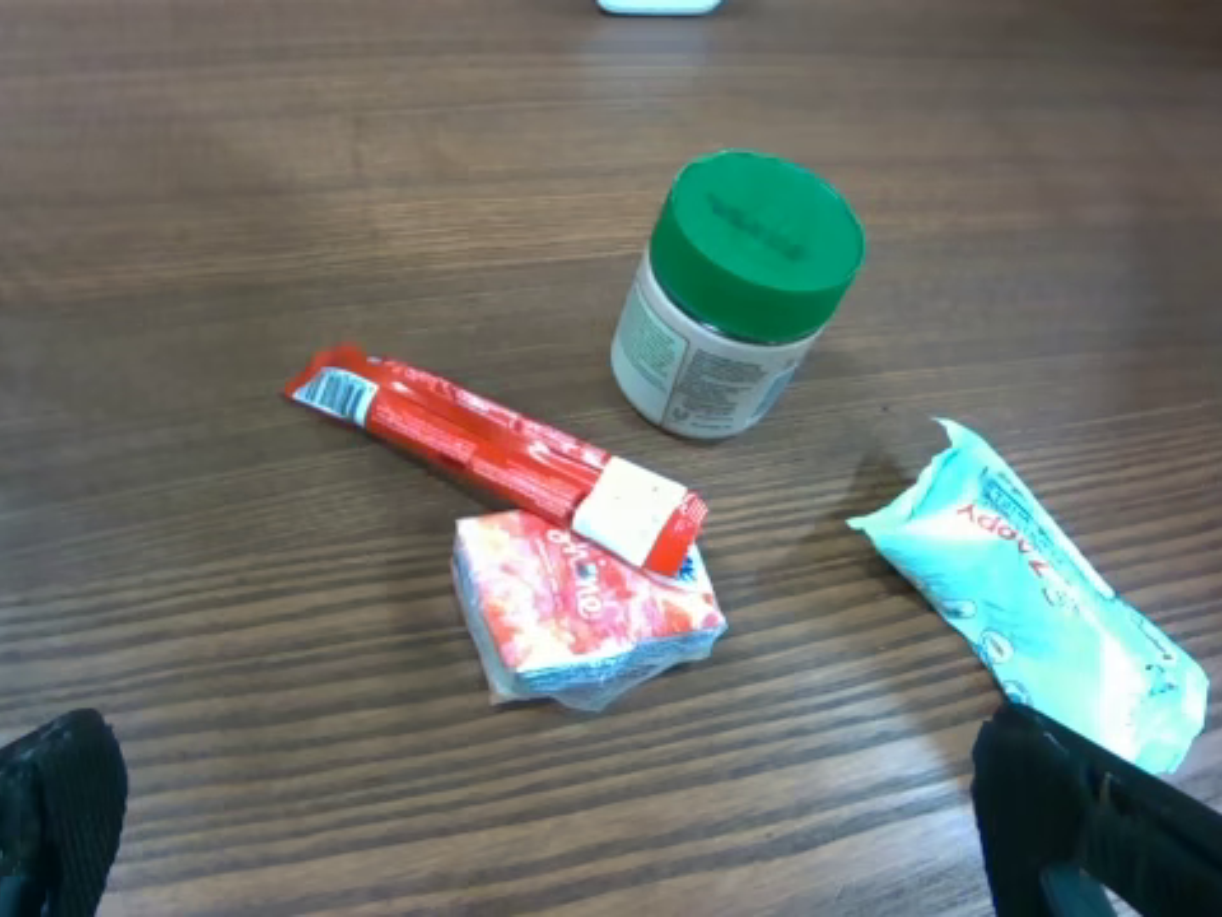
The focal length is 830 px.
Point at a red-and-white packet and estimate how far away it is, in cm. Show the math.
Location: (581, 607)
Opposite edges: (579, 708), (593, 546)
Span in the image = sqrt((593 - 579)**2 + (708 - 546)**2) = 163 px
Physical span ~ 4.8 cm
Depth = focal length * physical span / span in the image = 830 * 4.8 / 163 = 24.4 cm
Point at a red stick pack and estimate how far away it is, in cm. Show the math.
Location: (502, 454)
Opposite edges: (482, 487), (515, 413)
Span in the image = sqrt((515 - 482)**2 + (487 - 413)**2) = 81 px
Physical span ~ 2.6 cm
Depth = focal length * physical span / span in the image = 830 * 2.6 / 81 = 26.6 cm
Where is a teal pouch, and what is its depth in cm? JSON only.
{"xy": [1034, 607], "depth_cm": 27.0}
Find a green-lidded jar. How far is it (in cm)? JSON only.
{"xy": [742, 294], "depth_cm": 25.1}
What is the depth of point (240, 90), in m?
0.380
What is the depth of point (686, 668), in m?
0.266
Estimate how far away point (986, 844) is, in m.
0.091
